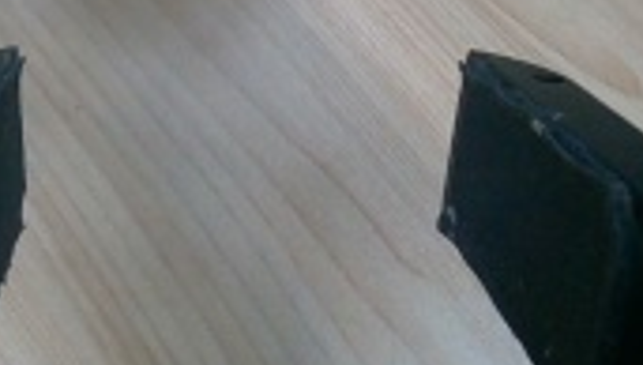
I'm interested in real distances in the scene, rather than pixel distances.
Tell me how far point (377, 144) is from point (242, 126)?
4.0cm

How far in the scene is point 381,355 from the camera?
9.05 inches

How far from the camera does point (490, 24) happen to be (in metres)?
0.27

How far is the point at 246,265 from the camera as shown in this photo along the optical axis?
225mm

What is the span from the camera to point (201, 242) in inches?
8.75

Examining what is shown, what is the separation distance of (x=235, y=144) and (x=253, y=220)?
0.071 ft

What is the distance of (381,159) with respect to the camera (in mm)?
243

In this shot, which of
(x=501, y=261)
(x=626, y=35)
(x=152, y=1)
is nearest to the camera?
(x=501, y=261)

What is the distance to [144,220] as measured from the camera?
21.9 cm

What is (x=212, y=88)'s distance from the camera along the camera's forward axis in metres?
0.23

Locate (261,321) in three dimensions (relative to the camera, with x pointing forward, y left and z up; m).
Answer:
(0.222, 0.017, -0.036)

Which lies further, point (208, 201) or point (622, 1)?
point (622, 1)

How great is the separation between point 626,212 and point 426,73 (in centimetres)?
17.9

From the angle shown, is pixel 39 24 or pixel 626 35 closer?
pixel 39 24

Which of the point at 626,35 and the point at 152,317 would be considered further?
the point at 626,35

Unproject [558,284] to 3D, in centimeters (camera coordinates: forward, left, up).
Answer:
(8.8, -2.2, -1.0)

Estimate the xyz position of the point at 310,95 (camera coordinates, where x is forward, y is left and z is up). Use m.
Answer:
(0.242, 0.004, 0.025)

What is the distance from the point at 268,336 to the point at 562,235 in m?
0.14

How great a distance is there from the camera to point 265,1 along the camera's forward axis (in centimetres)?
24.5

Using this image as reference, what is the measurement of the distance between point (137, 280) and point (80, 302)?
1.6 centimetres

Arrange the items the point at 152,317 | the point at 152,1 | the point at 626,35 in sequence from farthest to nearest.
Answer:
the point at 626,35 → the point at 152,1 → the point at 152,317

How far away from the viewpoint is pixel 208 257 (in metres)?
0.22

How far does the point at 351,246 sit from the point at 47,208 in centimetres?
8.4
